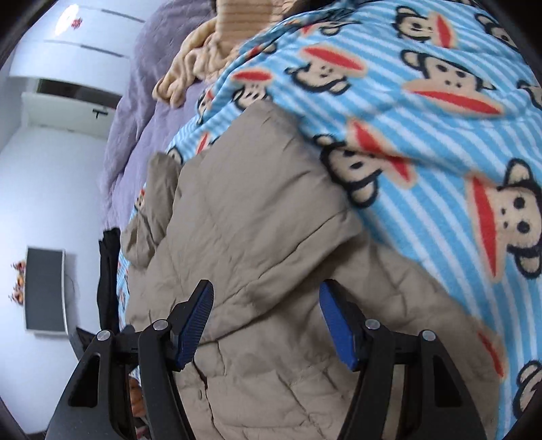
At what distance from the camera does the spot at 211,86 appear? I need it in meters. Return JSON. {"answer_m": 0.287}
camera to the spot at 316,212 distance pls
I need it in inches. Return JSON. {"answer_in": 5.0}
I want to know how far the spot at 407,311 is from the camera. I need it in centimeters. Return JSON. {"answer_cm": 9.5}
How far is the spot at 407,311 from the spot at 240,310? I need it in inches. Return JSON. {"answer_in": 4.8}
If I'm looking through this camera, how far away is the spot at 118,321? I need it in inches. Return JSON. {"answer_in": 24.2}
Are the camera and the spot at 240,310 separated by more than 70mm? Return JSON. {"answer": true}
